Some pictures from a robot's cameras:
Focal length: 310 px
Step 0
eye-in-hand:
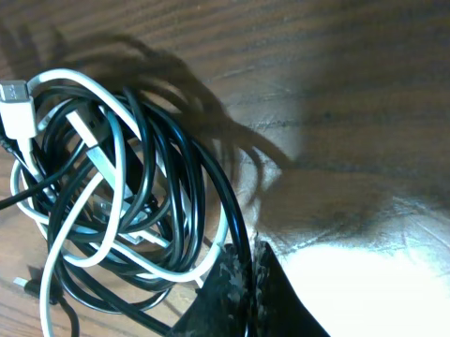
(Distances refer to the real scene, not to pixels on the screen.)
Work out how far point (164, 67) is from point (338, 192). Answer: about 7.1 centimeters
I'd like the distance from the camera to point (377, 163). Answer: about 8.4 centimeters
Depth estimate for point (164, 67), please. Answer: about 10.4 centimeters
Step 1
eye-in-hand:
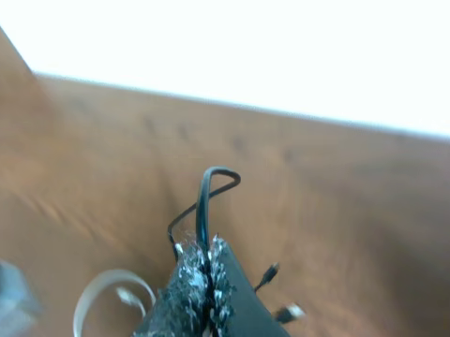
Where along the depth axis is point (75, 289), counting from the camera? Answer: about 40.4 centimeters
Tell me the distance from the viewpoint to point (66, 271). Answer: about 42.4 centimeters
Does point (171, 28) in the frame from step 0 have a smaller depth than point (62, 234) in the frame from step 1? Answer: yes
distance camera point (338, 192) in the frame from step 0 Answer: about 9.1 centimeters
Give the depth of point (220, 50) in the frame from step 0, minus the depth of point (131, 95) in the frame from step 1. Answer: -58.6 centimeters
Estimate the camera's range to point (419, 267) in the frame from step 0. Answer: about 8.7 centimeters
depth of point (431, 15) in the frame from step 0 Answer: about 6.8 centimeters
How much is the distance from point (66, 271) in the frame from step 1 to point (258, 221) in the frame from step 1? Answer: about 28.7 centimeters
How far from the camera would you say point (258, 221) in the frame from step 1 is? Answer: about 43.2 centimeters
